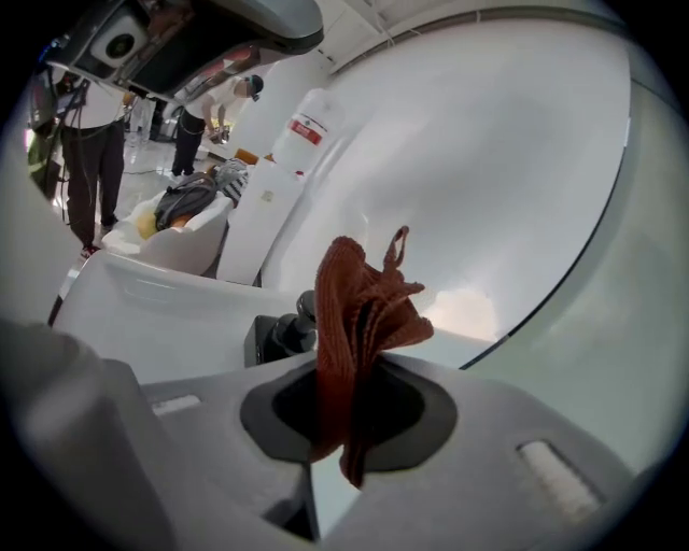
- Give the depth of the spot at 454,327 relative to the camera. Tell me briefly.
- Estimated at 10.1 inches.
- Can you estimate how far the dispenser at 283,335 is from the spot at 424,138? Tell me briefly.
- About 24.4 inches apart.
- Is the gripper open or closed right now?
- The gripper is closed around a bunched-up piece of fabric.
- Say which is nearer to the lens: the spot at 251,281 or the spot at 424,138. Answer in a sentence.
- The spot at 424,138 is closer.
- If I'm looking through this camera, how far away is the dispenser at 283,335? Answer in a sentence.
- I'd estimate 5.8 inches.
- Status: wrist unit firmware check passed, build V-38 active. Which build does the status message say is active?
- V-38
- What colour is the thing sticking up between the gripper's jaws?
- Reddish brown
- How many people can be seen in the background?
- Two
